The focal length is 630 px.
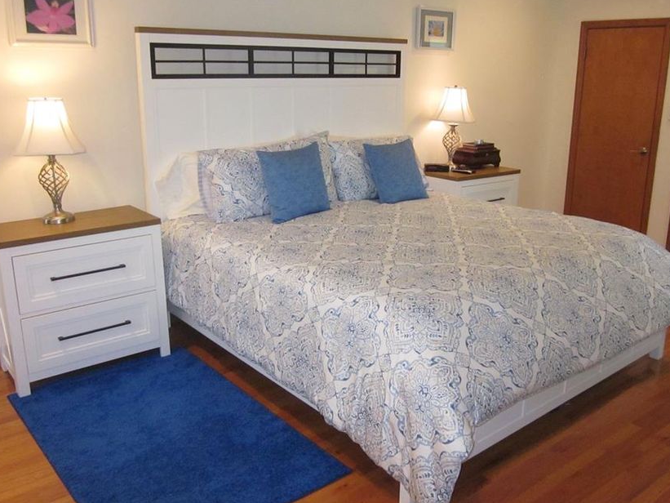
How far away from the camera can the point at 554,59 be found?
5.43 m

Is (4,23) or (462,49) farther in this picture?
(462,49)

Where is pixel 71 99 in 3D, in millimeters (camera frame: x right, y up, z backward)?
(-1304, 754, -3169)

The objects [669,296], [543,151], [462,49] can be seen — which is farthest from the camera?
[543,151]

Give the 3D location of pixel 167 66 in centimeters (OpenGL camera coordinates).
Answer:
(-89, 99, -340)

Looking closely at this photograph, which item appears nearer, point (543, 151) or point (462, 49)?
point (462, 49)

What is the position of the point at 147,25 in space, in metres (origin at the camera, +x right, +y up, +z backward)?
(-0.97, 1.17, -3.29)

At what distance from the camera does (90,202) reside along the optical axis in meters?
3.34

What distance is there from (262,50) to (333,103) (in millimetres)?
591

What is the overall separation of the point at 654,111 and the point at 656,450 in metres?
3.31

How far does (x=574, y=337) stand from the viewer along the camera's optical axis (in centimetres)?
234

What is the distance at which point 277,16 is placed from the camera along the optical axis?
12.3 feet

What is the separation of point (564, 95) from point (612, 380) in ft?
10.6

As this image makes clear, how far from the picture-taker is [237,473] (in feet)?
7.60

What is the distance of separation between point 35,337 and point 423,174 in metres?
2.64

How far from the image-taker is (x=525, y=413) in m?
2.43

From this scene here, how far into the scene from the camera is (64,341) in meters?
2.94

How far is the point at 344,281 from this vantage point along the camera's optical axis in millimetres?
2316

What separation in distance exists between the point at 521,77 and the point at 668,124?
3.95ft

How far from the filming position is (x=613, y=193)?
526 cm

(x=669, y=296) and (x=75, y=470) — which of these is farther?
(x=669, y=296)

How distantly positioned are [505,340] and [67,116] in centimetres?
232

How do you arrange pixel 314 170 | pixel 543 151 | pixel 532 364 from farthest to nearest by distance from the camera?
pixel 543 151 > pixel 314 170 > pixel 532 364
